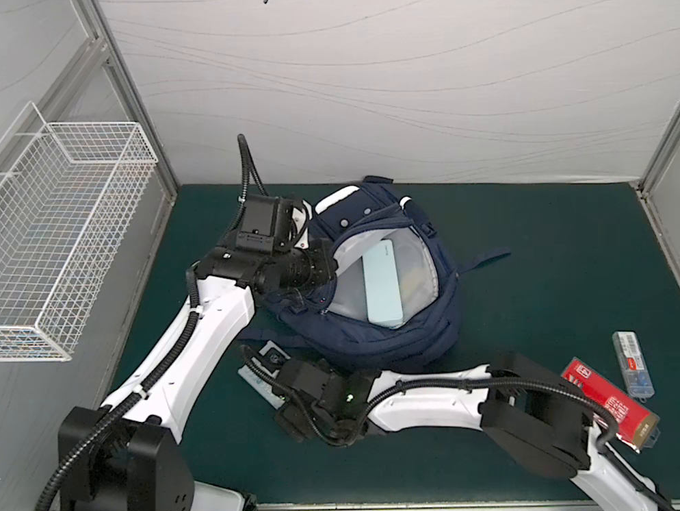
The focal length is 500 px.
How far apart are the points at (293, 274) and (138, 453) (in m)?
0.320
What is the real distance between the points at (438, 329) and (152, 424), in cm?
56.7
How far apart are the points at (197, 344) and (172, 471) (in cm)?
11.7
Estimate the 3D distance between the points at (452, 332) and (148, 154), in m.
0.598
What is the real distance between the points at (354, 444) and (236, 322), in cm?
23.2
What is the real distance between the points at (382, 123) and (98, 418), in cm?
84.4
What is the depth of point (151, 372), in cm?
45.3
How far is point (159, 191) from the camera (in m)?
1.237
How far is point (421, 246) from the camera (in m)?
1.025
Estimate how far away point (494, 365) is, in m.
0.555
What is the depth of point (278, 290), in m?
0.638
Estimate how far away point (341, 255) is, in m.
0.850
